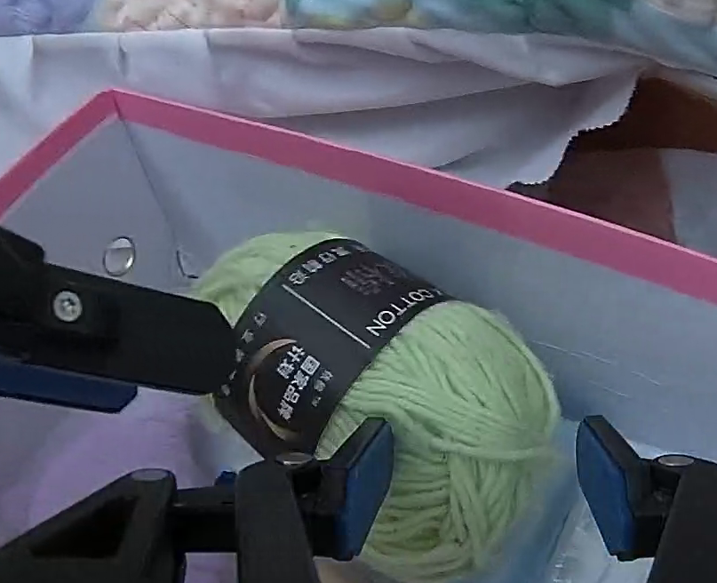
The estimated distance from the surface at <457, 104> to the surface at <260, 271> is 0.127 metres.
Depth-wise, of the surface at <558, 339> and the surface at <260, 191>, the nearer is the surface at <558, 339>.
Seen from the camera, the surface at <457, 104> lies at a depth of 0.275 metres.
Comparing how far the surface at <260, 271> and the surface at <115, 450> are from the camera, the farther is the surface at <115, 450>.
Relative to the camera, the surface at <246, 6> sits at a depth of 0.262 metres.
